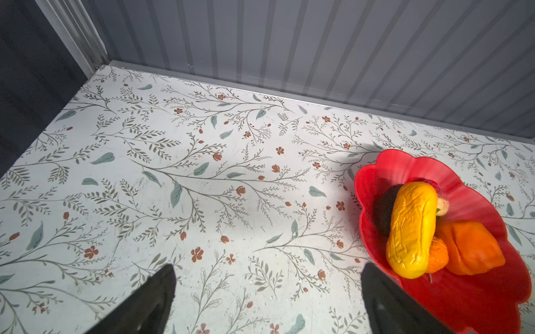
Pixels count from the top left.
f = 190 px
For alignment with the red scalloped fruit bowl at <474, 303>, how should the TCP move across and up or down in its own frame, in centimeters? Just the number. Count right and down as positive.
[28.3, 18.2]

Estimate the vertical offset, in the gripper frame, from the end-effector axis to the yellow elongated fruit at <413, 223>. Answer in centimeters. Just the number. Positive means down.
8.1

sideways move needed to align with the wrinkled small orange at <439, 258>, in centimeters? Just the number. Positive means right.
23.5

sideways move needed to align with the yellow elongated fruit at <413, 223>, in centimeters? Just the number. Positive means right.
18.9

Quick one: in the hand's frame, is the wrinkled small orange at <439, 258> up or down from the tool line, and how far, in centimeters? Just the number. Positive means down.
13.0

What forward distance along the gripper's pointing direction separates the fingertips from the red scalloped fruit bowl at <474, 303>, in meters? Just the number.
0.085

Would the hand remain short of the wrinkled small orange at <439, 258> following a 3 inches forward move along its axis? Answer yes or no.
Yes.

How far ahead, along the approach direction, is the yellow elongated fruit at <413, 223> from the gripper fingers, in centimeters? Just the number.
12.2

